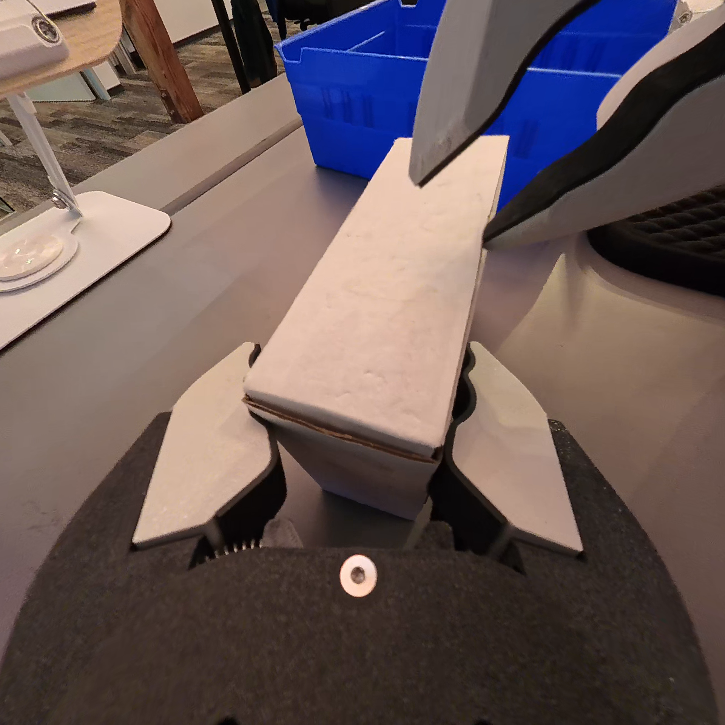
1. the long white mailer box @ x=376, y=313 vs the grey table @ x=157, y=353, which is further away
That's the grey table.
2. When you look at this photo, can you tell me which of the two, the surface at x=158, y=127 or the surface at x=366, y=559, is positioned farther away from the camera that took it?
The surface at x=158, y=127.
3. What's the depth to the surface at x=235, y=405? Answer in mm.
Somewhere near 89 mm.
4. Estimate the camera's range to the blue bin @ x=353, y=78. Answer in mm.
256 mm or so.
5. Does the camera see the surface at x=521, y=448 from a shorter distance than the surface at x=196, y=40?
Yes.
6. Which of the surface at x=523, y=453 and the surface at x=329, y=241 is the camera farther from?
The surface at x=329, y=241, by depth.
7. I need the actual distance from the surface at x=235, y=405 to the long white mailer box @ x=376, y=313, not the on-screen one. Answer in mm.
About 49 mm.
